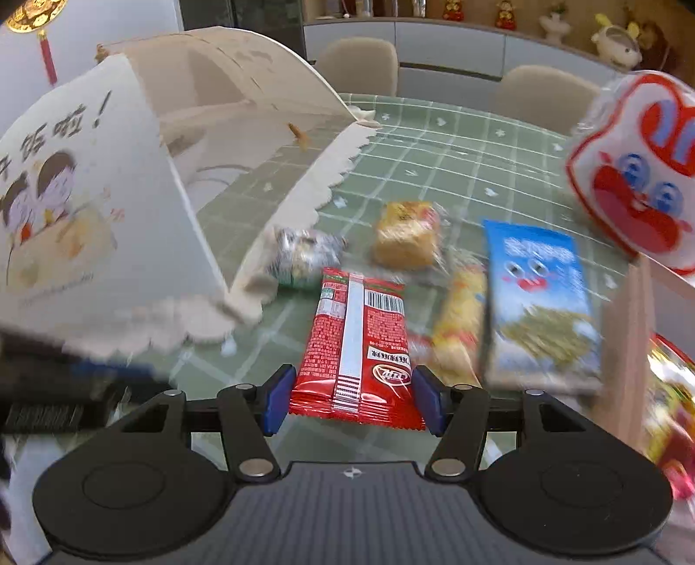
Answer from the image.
If I drew a straight line from the red snack packet located at x=355, y=343 to pixel x=324, y=51, how long would it be?
Answer: approx. 46.3 in
is there a silver wrapped snack here
Answer: yep
